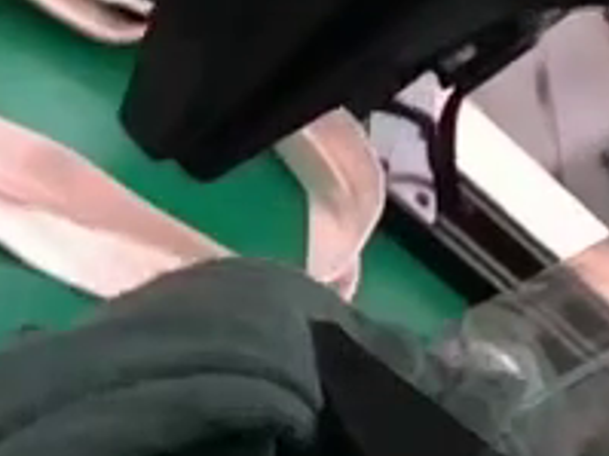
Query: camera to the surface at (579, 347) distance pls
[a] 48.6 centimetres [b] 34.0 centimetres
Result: a
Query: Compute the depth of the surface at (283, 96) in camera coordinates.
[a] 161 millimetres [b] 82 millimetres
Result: a
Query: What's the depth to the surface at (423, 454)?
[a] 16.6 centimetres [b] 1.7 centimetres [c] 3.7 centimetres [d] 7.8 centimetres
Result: d
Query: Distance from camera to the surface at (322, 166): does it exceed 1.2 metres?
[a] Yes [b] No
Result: b
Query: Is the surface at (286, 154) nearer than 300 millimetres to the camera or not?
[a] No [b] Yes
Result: a
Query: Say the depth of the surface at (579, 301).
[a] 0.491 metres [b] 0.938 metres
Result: a
